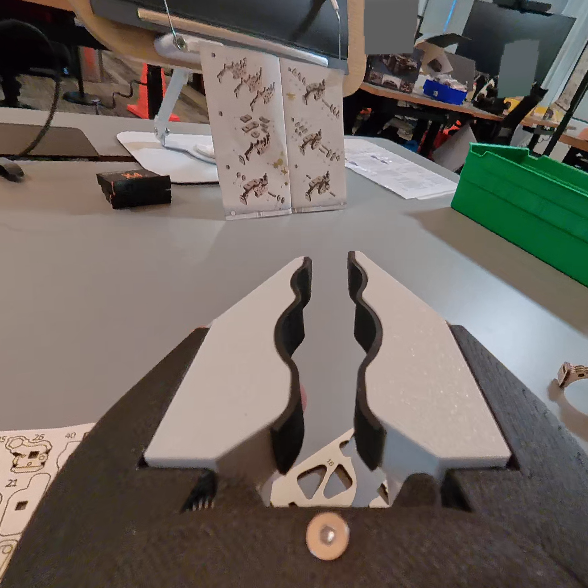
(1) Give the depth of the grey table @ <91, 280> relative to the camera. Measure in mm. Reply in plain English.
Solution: It's roughly 276 mm from the lens.
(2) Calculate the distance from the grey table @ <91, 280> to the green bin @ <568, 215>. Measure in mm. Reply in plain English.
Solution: roughly 538 mm
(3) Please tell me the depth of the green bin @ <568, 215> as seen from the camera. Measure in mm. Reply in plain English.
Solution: 434 mm, roughly.
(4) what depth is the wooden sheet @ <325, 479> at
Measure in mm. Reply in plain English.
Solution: Around 184 mm.
